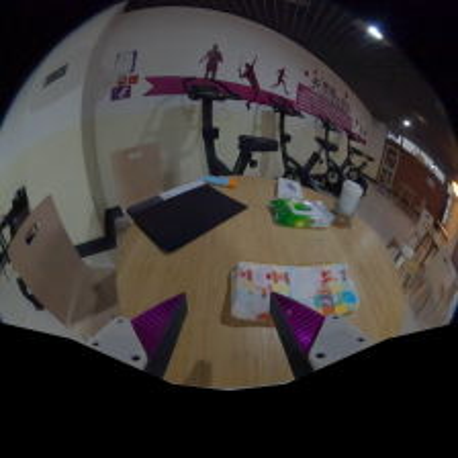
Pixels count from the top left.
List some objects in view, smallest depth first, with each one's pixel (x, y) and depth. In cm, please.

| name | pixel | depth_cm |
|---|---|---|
| colorful folded cloth | [328, 289] | 33.0 |
| black folder | [176, 221] | 48.4 |
| white cup | [350, 193] | 53.8 |
| green wet wipes pack | [289, 211] | 54.4 |
| wooden chair | [135, 170] | 110.1 |
| black exercise bike | [211, 93] | 120.1 |
| black exercise bike | [293, 168] | 204.9 |
| black exercise bike | [334, 176] | 281.7 |
| black exercise bike | [352, 172] | 347.2 |

